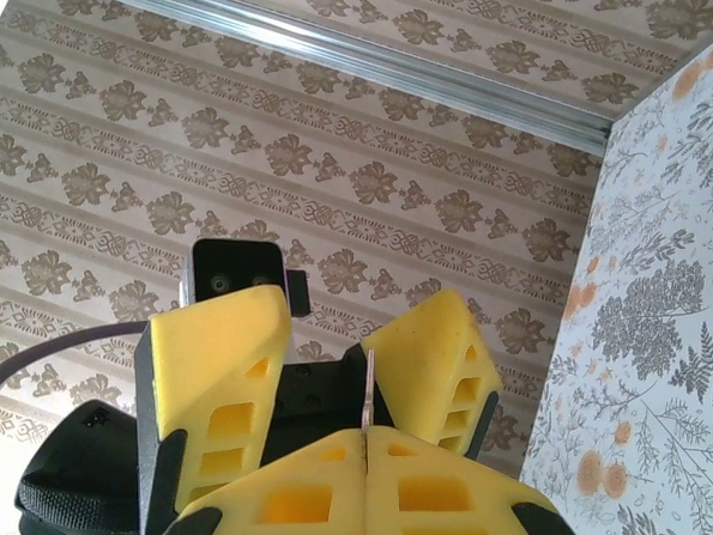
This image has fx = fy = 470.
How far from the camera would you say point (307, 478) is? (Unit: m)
0.071 meters
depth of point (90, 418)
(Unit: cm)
22.0 centimeters
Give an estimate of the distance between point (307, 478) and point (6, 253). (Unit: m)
0.792 meters
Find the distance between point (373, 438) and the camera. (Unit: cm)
8.3 centimeters
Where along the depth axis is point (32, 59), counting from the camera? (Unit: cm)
72.8 centimeters
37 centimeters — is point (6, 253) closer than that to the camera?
no
